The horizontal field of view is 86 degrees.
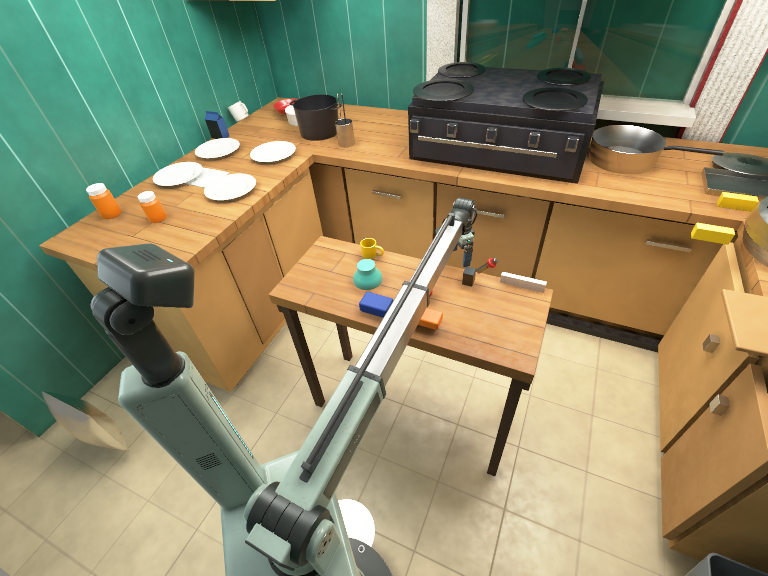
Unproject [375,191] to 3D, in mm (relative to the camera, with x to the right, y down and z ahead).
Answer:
(-49, -560, 2369)

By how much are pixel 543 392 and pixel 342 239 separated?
5.150ft

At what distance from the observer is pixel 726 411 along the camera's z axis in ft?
4.423

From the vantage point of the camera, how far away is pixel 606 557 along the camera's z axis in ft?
5.288

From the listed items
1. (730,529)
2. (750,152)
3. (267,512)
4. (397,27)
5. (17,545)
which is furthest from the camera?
(397,27)

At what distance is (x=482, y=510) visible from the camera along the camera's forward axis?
176.2 centimetres

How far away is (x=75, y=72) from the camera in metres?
1.899

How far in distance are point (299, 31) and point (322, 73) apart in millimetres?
287

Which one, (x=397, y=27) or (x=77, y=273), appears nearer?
(x=77, y=273)

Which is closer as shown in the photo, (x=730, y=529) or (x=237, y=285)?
(x=730, y=529)

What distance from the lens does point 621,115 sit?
6.953 ft

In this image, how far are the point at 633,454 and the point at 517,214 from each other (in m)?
1.261

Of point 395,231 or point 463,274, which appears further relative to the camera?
point 395,231

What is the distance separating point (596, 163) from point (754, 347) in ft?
3.722

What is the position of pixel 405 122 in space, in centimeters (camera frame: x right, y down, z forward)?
(13.4, -103.5, 255.5)

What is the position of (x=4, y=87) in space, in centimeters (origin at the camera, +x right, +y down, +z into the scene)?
(-156.2, -82.5, 168.2)

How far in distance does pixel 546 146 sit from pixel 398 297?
1170mm

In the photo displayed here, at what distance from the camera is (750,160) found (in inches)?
76.28

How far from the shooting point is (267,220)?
6.996 ft

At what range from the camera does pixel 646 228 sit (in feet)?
6.203

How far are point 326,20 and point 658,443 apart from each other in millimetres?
3055

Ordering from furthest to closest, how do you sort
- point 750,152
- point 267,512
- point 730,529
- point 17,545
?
1. point 750,152
2. point 17,545
3. point 730,529
4. point 267,512

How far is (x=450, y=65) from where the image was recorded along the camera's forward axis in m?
2.248
